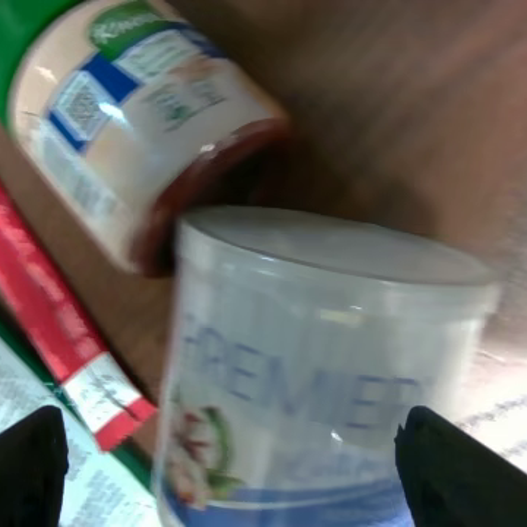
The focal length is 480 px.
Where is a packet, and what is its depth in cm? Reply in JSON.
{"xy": [114, 409], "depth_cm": 20.4}
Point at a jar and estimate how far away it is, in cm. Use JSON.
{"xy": [136, 117], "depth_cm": 11.2}
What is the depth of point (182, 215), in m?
0.12
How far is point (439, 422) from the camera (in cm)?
8.3
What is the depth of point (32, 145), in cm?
12.9
